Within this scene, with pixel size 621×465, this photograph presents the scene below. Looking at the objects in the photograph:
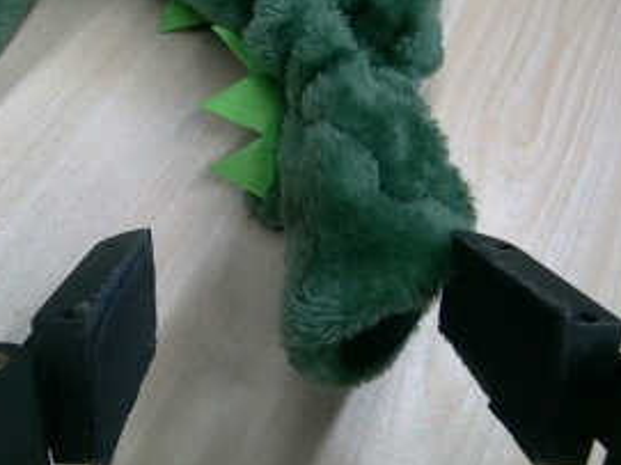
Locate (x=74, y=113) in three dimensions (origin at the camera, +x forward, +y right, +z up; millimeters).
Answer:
(132, -66, 33)

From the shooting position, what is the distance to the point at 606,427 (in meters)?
0.07

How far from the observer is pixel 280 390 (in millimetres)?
122

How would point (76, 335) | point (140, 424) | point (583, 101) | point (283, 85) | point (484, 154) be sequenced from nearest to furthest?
1. point (76, 335)
2. point (140, 424)
3. point (283, 85)
4. point (484, 154)
5. point (583, 101)

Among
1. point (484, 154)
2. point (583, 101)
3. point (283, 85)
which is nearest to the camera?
point (283, 85)

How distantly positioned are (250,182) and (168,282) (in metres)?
0.03

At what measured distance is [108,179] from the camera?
12.8 centimetres

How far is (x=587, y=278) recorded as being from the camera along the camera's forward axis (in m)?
0.16

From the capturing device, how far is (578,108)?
0.18m

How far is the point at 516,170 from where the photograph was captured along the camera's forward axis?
6.58 inches

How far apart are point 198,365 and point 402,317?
56 mm

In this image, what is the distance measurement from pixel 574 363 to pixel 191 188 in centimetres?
9.7

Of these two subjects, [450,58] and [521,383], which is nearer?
[521,383]

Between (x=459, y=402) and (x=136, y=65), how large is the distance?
130 mm

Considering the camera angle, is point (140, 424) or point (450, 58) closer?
point (140, 424)

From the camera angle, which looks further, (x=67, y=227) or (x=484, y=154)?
(x=484, y=154)

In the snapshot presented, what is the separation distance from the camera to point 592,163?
0.581 ft

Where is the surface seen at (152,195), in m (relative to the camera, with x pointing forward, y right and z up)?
(0.130, -0.043, 0.010)

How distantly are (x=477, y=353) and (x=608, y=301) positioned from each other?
92mm

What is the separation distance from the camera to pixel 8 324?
110mm

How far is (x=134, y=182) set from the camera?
130 mm

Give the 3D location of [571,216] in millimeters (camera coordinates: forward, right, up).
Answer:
(167, 82, 5)

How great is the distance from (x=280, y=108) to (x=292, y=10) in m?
0.02
